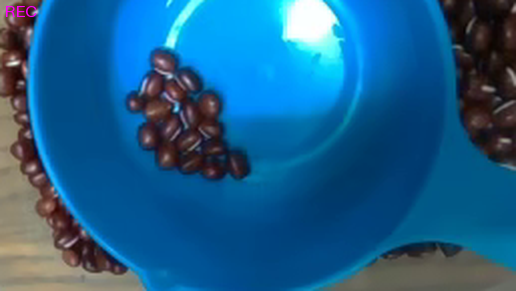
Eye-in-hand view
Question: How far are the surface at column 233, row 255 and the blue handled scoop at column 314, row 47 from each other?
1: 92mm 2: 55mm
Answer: 2

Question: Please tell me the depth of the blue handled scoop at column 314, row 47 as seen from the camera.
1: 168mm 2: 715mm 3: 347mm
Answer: 1

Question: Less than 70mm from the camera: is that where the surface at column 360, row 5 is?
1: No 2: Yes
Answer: 1

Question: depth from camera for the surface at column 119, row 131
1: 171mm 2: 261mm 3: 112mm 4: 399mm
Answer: 1

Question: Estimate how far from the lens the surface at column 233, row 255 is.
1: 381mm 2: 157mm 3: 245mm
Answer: 2

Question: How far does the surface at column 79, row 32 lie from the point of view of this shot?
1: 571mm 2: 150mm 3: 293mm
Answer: 2

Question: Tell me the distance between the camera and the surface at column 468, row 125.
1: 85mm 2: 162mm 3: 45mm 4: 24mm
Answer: 2

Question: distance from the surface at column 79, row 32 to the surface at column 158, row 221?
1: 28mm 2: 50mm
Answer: 2

